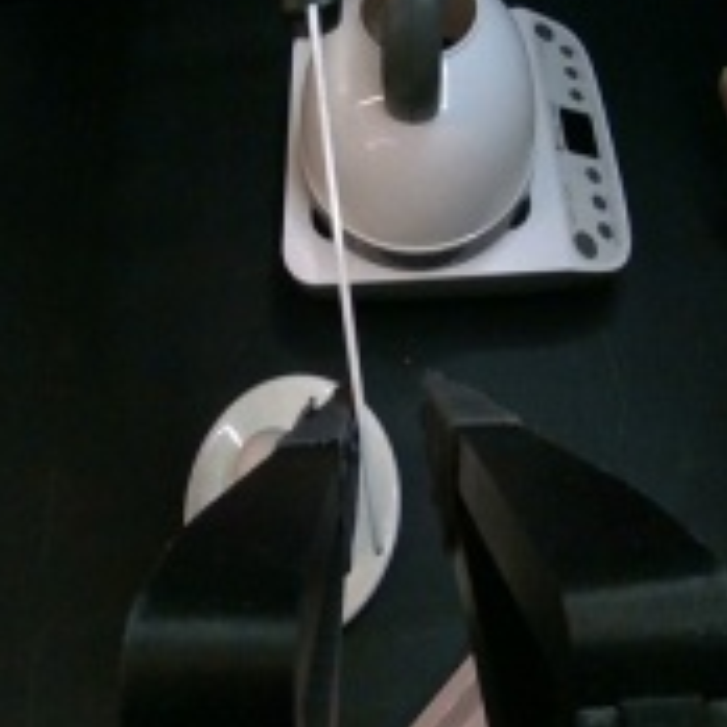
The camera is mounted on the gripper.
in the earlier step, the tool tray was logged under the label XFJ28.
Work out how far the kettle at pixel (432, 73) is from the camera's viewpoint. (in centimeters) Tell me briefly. Approximately 28.6 centimeters.
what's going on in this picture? a black two-fingered gripper reaches over a dark surface with a small pale dish, a thin white stick, and a white kettle sitting on a base with buttons.
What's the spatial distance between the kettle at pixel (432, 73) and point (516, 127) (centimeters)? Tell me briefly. approx 5.9 centimeters
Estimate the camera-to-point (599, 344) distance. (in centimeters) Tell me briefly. Point (599, 344) sits about 35.2 centimeters away.
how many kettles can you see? there is one kettle.
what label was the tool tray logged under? it was XFJ28
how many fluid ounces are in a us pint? there are 16 fluid ounces in a us pint.
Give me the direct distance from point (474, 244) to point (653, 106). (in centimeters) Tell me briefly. ~18.5 centimeters
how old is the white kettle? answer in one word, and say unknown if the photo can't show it unknown
